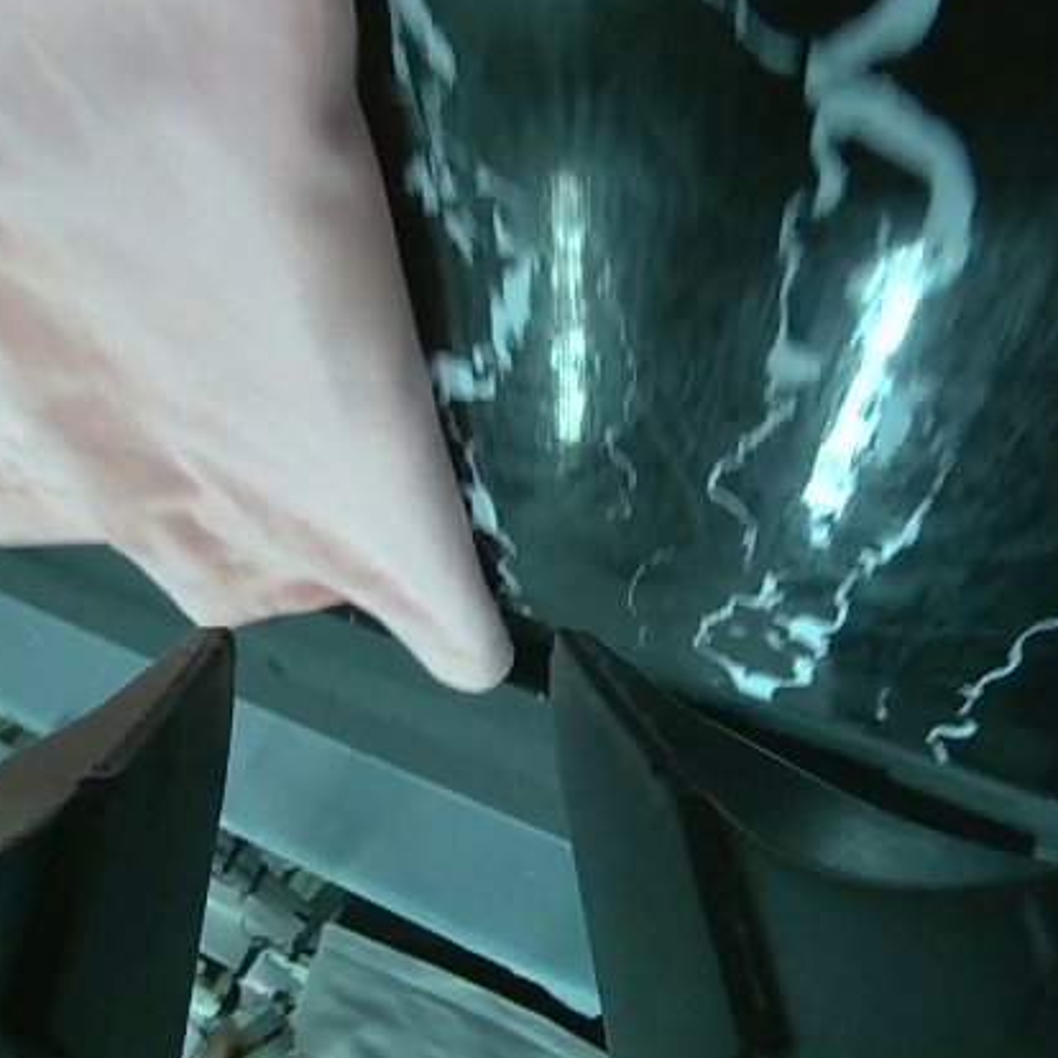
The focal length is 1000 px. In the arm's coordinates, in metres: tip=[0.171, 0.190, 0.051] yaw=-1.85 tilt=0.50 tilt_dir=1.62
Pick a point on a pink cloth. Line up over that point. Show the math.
Pink cloth: pixel (19, 152)
Going straight down, the gripper lands at: (516, 420)
Error right in the image ≈ -0.087 m
Error up in the image ≈ 0.030 m
Image right, in the arm's axes = (cos(yaw), sin(yaw)) = (cos(-1.85), sin(-1.85)) = (-0.276, -0.961)
Image up, in the arm's axes = (-sin(yaw), cos(yaw)) = (0.961, -0.276)
Move = error right × image right + error up × image up = -0.087 × (-0.276, -0.961) + 0.030 × (0.961, -0.276) = (0.053, 0.075) m
New position = tip + move = (0.171, 0.190) + (0.053, 0.075) = (0.224, 0.265) m
Length of the move = √(0.053² + 0.075²) = 0.092 m
Lined up already (within 0.02 m)? 0.092 ≥ 0.02, so no
